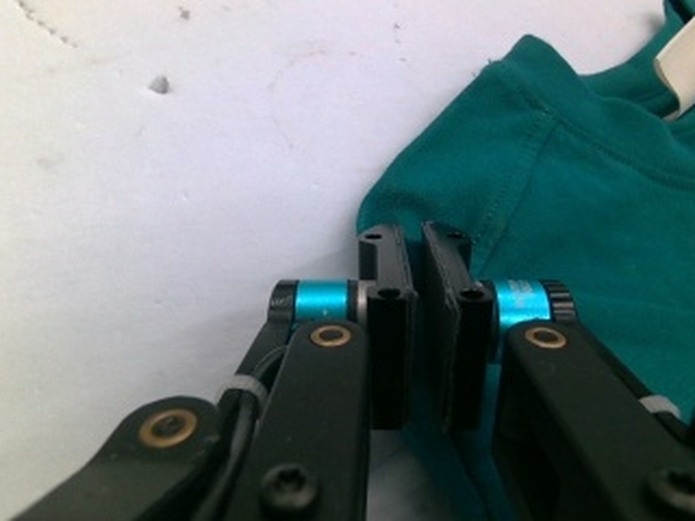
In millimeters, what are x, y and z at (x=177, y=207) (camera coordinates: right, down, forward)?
(-41, -13, 115)

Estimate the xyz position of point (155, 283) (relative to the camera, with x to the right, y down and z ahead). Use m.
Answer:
(-0.042, 0.005, 0.105)

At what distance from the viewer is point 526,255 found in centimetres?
11.5

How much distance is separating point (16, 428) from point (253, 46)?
118mm

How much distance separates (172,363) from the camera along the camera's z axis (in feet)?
0.319

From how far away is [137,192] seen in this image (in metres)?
0.115

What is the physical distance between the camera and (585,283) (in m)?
0.117

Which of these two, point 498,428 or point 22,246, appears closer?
point 498,428

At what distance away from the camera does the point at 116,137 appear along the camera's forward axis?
4.81 inches

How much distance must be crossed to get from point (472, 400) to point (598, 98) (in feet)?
0.403

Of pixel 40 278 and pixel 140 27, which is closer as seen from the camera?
pixel 40 278

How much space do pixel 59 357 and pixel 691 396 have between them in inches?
5.41

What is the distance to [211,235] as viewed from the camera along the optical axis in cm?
11.3

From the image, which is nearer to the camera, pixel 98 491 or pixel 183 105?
pixel 98 491

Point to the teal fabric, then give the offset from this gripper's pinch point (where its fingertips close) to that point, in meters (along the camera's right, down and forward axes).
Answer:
(646, 250), offset (0.070, -0.010, 0.016)

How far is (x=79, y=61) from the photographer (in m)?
0.133

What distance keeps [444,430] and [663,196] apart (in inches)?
4.47

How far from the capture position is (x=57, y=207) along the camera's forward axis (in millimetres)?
110
